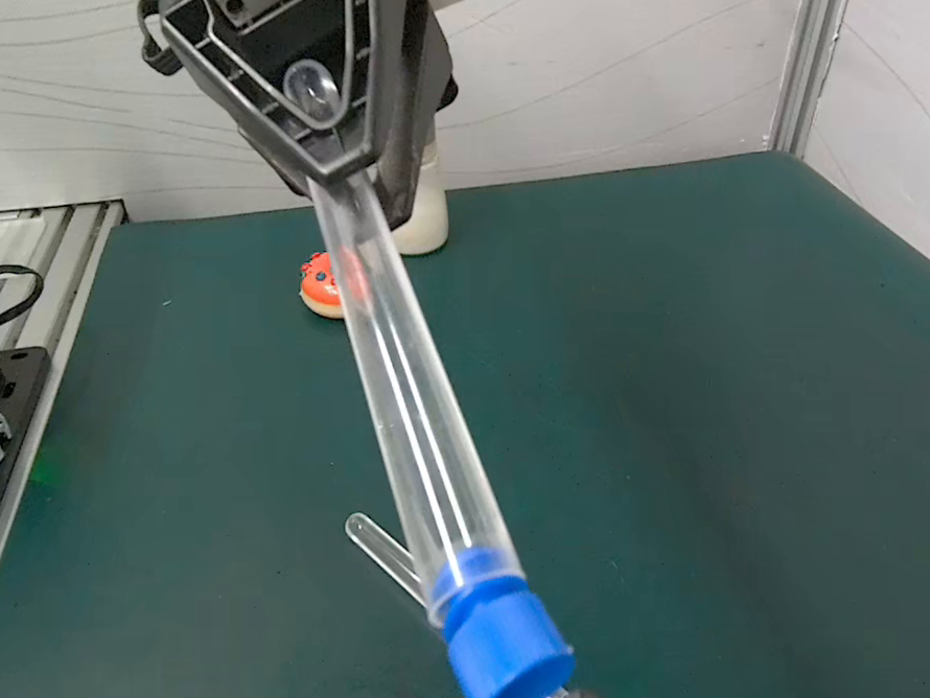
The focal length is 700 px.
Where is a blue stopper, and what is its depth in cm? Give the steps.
Location: (509, 660)
Opposite edges: (449, 661), (541, 604)
Size in pixels = √((541 - 449)² + (661 - 604)²) = 108 px
True size ≈ 1.5 cm
Distance = focal length × true size / size in pixels = 700 × 1.5 / 108 = 9.7 cm
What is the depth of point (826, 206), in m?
0.75
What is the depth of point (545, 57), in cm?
70.8
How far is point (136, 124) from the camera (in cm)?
67.5
